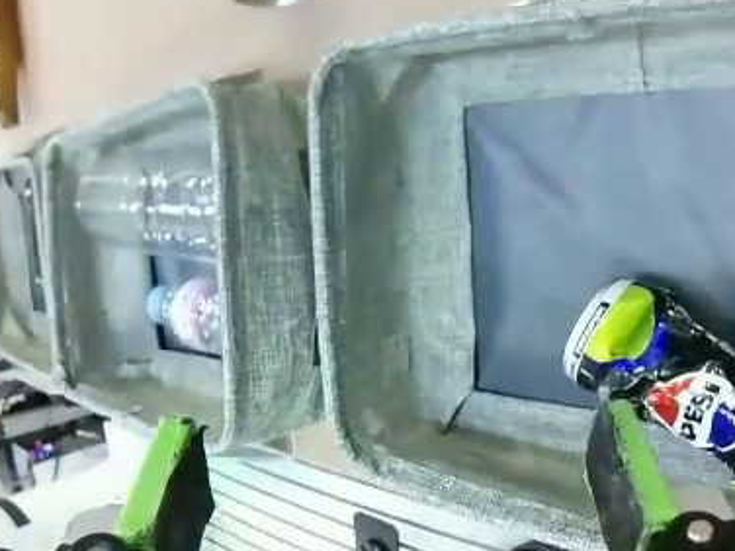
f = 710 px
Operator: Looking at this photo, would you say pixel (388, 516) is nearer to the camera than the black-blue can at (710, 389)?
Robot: no
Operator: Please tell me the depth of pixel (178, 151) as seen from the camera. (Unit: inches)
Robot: 22.0 inches
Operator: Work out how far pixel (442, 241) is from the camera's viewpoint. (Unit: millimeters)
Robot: 396 millimeters
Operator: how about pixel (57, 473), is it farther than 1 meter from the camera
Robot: yes
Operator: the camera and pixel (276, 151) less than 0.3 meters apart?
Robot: no
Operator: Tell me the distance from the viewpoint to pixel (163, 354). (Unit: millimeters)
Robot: 617 millimeters
